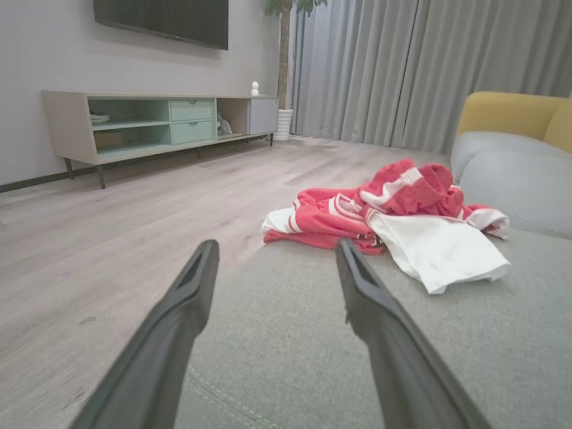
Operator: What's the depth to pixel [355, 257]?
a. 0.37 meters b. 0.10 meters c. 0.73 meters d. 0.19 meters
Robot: b
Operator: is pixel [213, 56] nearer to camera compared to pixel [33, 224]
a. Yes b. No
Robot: b
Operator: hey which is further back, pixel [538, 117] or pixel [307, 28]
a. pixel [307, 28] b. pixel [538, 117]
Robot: a
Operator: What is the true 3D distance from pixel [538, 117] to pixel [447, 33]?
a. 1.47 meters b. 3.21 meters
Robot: a
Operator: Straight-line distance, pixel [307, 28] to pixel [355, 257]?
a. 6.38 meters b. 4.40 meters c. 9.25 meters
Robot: b
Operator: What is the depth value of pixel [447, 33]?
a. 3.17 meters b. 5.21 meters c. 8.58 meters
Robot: a
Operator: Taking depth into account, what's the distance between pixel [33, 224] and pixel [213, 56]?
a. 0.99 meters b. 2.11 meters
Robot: b
